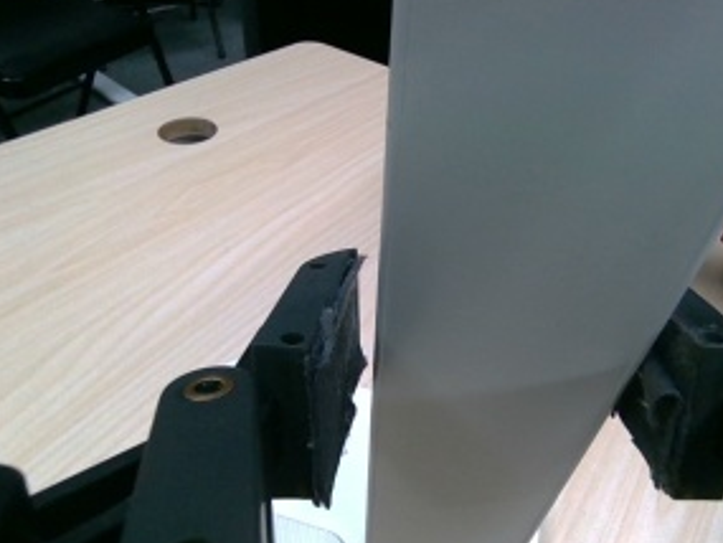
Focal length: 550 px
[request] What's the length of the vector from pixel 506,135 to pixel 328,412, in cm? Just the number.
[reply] 4.9
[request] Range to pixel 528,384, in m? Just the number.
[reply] 0.083
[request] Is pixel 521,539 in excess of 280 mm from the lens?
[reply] nope
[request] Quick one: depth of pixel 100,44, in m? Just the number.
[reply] 1.213
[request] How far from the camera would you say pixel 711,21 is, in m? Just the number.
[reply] 0.048
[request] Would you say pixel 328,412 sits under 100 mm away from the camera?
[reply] yep
